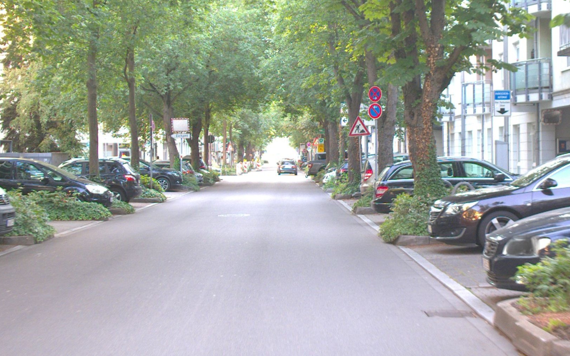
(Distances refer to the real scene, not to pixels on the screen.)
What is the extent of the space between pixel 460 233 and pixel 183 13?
74.9 ft

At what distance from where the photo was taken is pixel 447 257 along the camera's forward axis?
59.3 ft

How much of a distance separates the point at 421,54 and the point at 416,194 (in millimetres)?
2519

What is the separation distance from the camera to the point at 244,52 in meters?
61.6

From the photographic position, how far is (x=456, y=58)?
21260 mm

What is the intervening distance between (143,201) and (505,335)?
26.5 m

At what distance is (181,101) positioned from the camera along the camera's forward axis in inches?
2436

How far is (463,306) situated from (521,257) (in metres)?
0.96

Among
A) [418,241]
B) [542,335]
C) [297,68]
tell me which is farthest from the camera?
[297,68]

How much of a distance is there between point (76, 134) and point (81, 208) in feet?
142

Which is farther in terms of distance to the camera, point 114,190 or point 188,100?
point 188,100

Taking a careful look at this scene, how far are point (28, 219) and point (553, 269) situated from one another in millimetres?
13940

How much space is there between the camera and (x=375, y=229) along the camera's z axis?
82.7 feet

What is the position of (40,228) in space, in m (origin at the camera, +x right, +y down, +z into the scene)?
(-4.56, 0.93, 22.55)

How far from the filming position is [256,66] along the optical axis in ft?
221

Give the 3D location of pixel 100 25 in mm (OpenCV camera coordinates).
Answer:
(-4984, -4101, 32738)

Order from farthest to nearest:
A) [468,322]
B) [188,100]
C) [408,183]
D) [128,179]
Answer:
[188,100] → [128,179] → [408,183] → [468,322]

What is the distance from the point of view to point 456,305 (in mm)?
12634

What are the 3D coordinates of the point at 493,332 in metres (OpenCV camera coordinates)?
(1.88, 1.38, 10.84)

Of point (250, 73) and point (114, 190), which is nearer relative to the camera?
point (114, 190)

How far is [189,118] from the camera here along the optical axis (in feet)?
202

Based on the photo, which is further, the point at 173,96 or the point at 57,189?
the point at 173,96

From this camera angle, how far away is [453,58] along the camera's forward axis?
21377 millimetres
